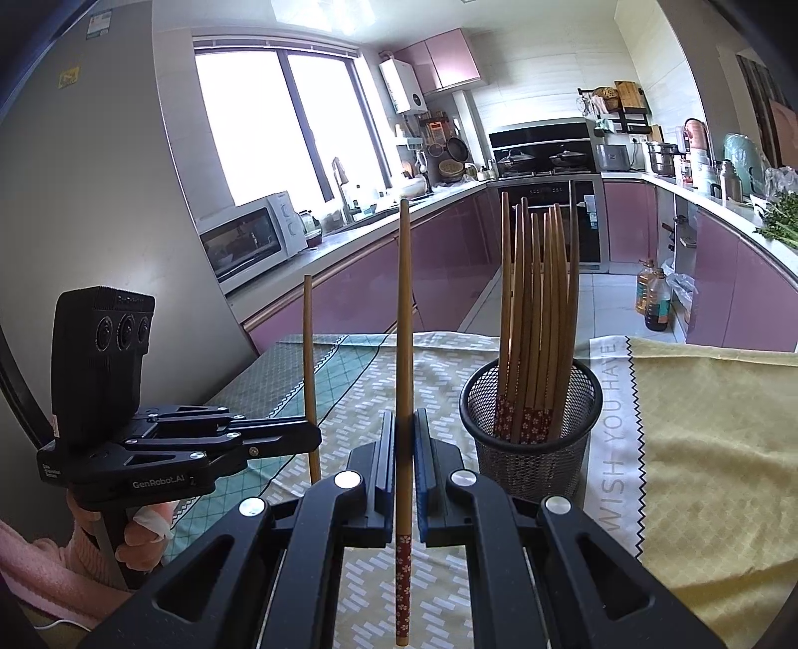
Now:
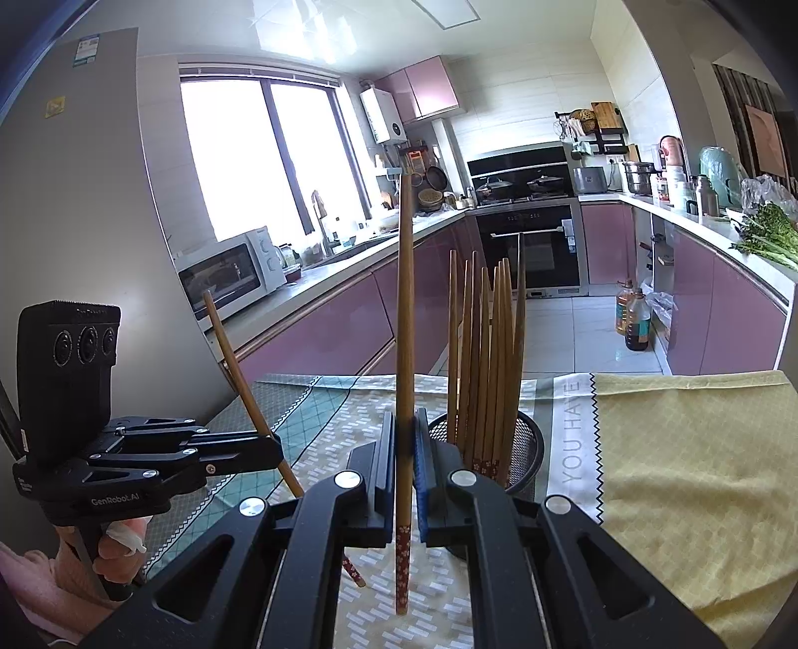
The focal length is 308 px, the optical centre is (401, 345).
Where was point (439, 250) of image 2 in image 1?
[461, 220]
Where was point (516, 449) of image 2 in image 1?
[571, 399]
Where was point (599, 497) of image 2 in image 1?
[641, 458]
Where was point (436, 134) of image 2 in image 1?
[457, 105]
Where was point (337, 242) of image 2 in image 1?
[357, 210]
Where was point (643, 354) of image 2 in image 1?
[662, 334]
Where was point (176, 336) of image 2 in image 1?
[196, 296]
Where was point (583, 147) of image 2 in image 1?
[606, 125]
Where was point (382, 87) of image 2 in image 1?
[402, 58]
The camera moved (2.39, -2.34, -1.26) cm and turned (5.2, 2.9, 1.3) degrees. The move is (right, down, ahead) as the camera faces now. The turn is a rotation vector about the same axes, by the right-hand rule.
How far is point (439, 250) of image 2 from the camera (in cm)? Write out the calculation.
Match in image 1: (461, 220)
Lens distortion: too large to triangulate
Depth: about 183.7 cm
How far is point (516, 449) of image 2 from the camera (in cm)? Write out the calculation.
Match in image 1: (571, 399)
Lens distortion: too large to triangulate
Depth: about 19.3 cm
